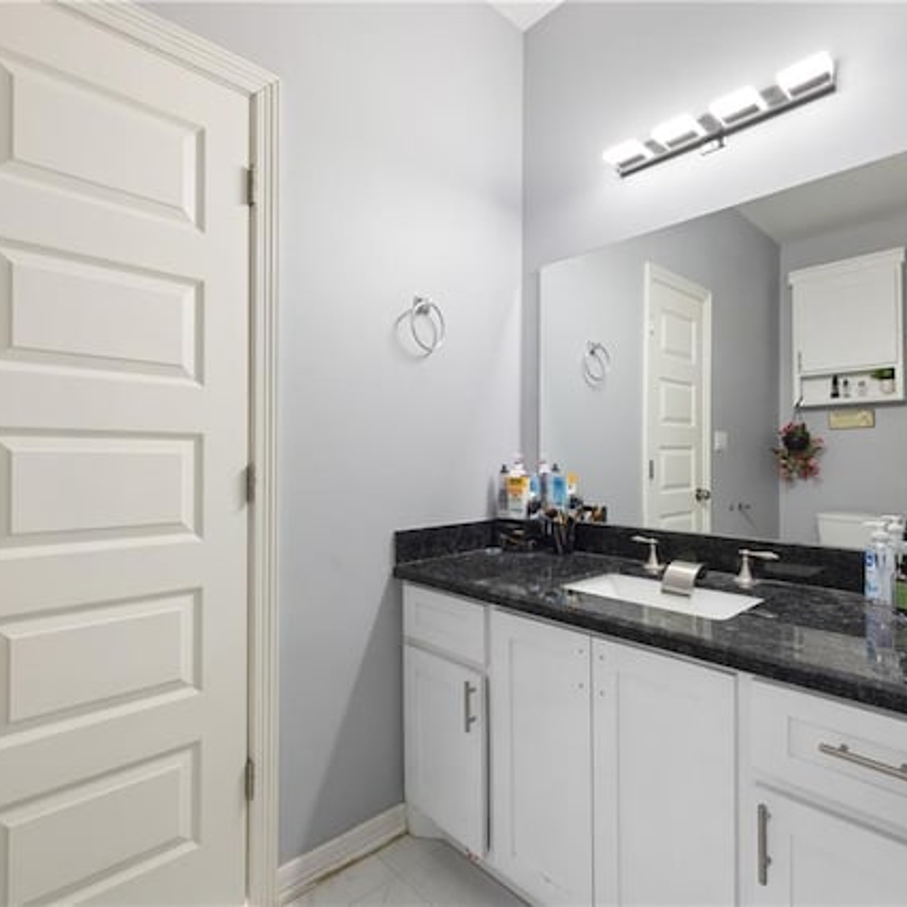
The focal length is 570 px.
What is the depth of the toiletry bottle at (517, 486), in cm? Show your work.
Endpoints: (516, 455), (518, 519)
True size ≈ 23.5 cm
Apparent size = √((518 − 516)² + (519 − 455)²) = 64 px
Depth = focal length × true size / apparent size = 570 × 23.5 / 64 = 209.3 cm
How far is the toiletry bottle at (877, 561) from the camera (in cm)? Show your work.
Endpoints: (881, 517), (878, 604)
True size ≈ 20.4 cm
Apparent size = √((881 − 878)² + (604 − 517)²) = 87 px
Depth = focal length × true size / apparent size = 570 × 20.4 / 87 = 133.7 cm
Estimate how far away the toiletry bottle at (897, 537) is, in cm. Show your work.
Endpoints: (895, 515), (895, 606)
True size ≈ 21.4 cm
Apparent size = 606 − 515 = 91 px
Depth = focal length × true size / apparent size = 570 × 21.4 / 91 = 134.0 cm
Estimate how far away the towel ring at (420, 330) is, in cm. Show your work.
Endpoints: (439, 306), (405, 347)
True size ≈ 18.2 cm
Apparent size = √((439 − 405)² + (347 − 306)²) = 53 px
Depth = focal length × true size / apparent size = 570 × 18.2 / 53 = 195.7 cm
